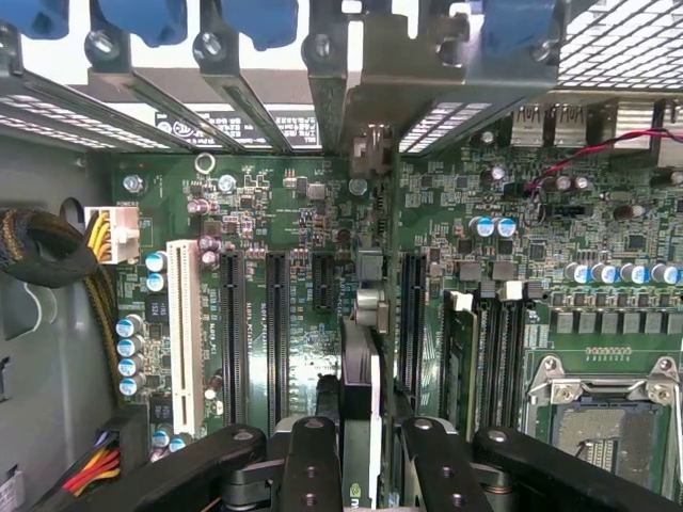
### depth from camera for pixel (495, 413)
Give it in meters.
0.198

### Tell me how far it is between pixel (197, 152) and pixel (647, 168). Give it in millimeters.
189

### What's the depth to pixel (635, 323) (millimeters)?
190

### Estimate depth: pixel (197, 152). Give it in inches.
7.2

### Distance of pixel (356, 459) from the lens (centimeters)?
12.5

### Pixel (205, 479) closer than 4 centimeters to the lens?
Nope.

